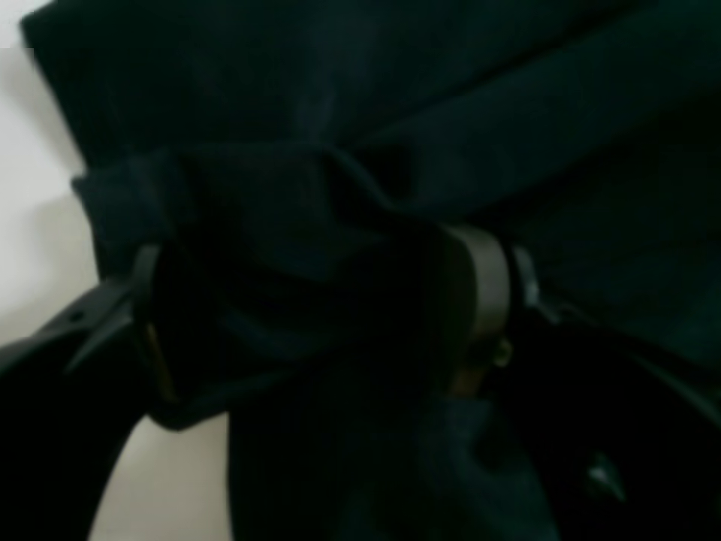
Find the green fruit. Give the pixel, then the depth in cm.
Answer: Can't see any green fruit.
Kindly provide the distance between the cloth seen at (366, 91) and the point at (359, 162).
Answer: 2 cm.
